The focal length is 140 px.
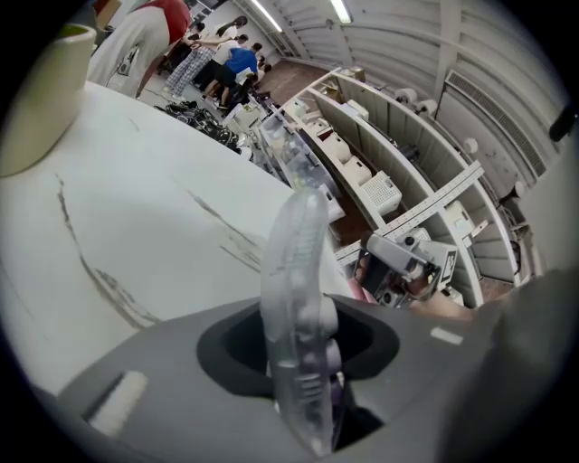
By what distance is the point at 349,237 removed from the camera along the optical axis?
1.481 m

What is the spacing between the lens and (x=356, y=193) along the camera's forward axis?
3.103 feet

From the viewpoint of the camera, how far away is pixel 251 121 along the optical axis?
5.977ft

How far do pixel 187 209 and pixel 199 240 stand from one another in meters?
0.034

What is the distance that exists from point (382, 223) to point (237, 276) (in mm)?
992

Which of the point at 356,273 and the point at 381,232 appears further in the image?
the point at 381,232

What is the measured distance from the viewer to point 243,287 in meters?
0.122

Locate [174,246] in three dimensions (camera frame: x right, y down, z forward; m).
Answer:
(-0.092, 0.014, 0.088)

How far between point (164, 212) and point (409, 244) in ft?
1.088

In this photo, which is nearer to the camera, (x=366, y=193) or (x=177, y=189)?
(x=177, y=189)

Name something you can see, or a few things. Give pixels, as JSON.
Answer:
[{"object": "calculator", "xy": [298, 290]}]

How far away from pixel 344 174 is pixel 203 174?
1.087 metres

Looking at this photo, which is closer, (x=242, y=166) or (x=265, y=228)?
(x=265, y=228)

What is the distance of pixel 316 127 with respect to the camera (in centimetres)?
125.0

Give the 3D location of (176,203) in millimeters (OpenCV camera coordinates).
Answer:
(-107, -24, 105)

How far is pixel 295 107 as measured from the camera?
1.391m

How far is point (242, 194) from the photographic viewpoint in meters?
0.200

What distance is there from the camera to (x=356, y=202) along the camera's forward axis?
4.720ft
